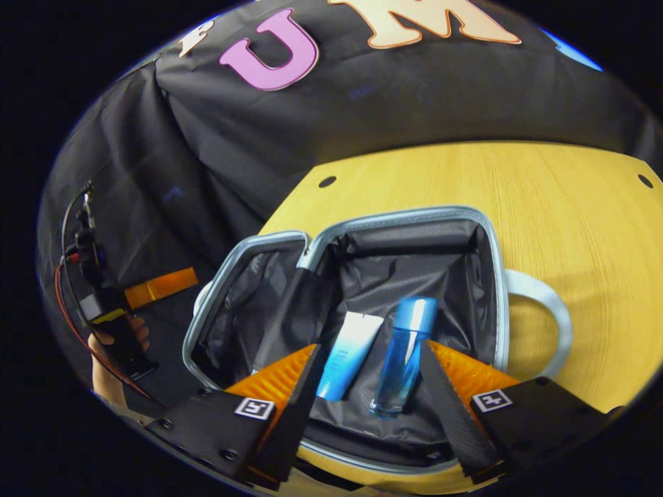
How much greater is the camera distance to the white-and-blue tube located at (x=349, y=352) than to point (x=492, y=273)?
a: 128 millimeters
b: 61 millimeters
b
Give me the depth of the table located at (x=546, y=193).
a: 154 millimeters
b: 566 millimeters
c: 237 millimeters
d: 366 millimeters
c
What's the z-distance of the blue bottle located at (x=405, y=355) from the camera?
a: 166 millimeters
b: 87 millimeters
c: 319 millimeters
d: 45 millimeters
a
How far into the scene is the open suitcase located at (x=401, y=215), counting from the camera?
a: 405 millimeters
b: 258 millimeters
b
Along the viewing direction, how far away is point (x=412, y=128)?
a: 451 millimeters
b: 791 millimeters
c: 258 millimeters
a
